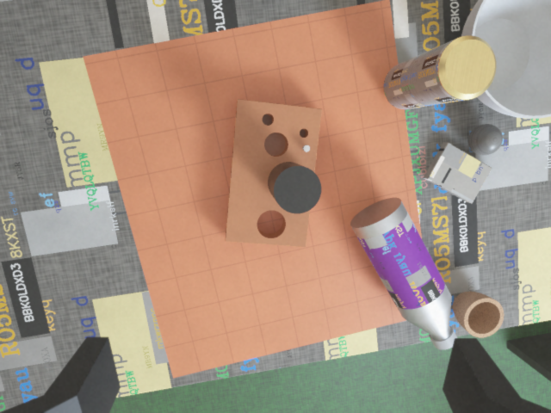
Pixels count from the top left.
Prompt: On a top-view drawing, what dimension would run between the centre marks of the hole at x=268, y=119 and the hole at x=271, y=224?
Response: Approx. 12 centimetres.

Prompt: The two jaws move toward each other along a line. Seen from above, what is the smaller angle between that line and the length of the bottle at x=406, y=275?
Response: Approx. 60°.

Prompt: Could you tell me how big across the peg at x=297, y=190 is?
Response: Approx. 5 centimetres.

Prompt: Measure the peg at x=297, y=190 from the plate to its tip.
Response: Approx. 7 centimetres.

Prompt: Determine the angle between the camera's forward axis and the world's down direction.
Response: Approx. 12°.

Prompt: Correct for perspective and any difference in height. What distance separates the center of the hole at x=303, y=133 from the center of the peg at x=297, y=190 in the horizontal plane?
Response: Approx. 6 centimetres.

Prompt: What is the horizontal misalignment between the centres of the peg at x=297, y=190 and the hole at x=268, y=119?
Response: Approx. 7 centimetres.

